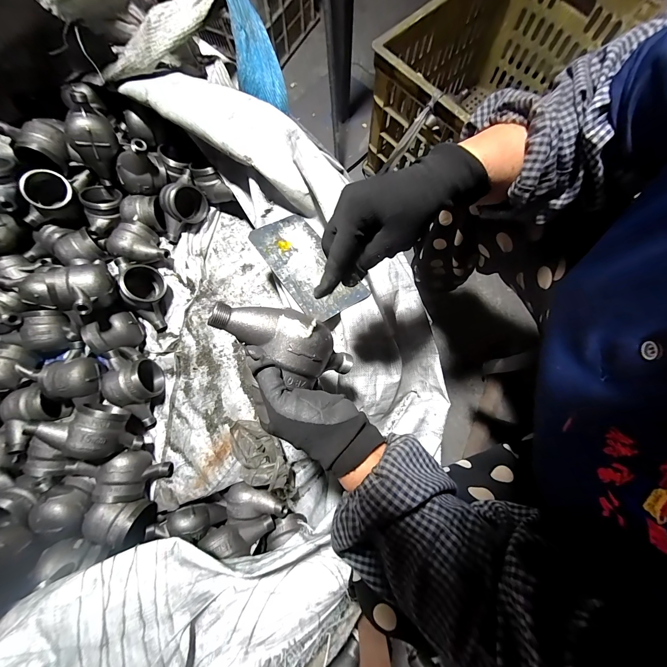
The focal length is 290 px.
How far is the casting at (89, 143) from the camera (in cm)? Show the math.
Edges: (71, 87), (110, 186)
Real span ≈ 21.9 cm
Span in the image = √((110 − 71)² + (186 − 87)²) = 106 px
Distance = focal length × real span / span in the image = 290 × 21.9 / 106 = 59.9 cm
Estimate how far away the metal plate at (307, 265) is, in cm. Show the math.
Edges: (265, 225), (344, 309)
Real span ≈ 21.1 cm
Span in the image = √((344 − 265)² + (309 − 225)²) = 115 px
Distance = focal length × real span / span in the image = 290 × 21.1 / 115 = 53.2 cm
